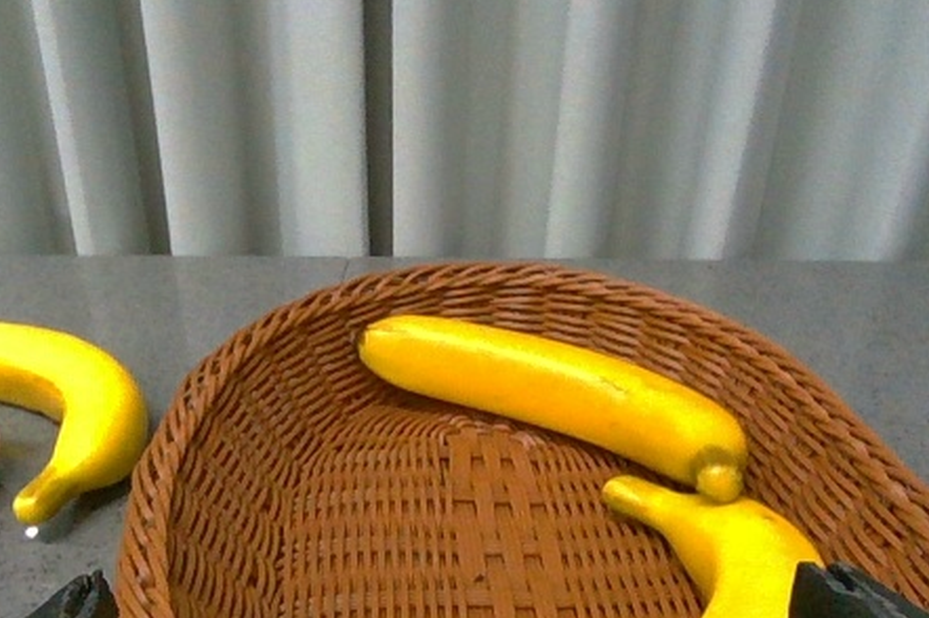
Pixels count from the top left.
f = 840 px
To reach the wicker basket at [160, 581], the hand has to go left.
To be level with the wicker basket at [160, 581], the gripper must still advance 10.9 centimeters.
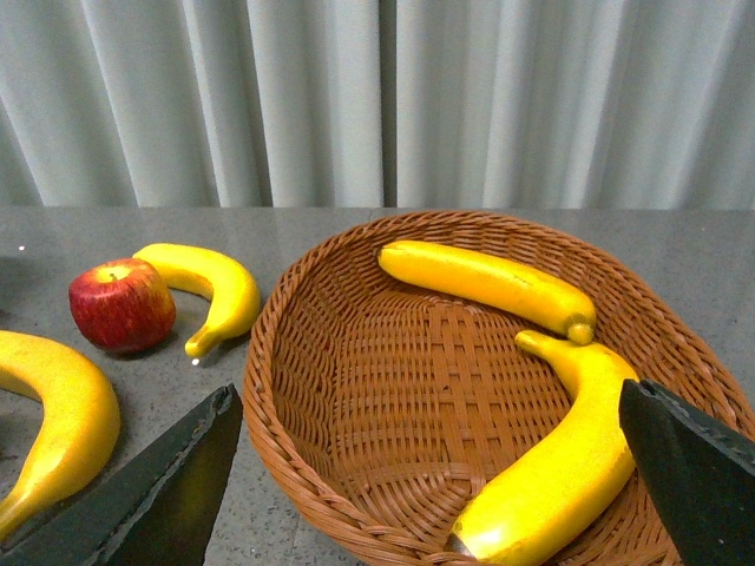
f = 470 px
To reach the cross-lying banana at [484, 284], the hand has to go right.
To be level with the cross-lying banana at [484, 284], the gripper must still advance 25.8 centimeters.
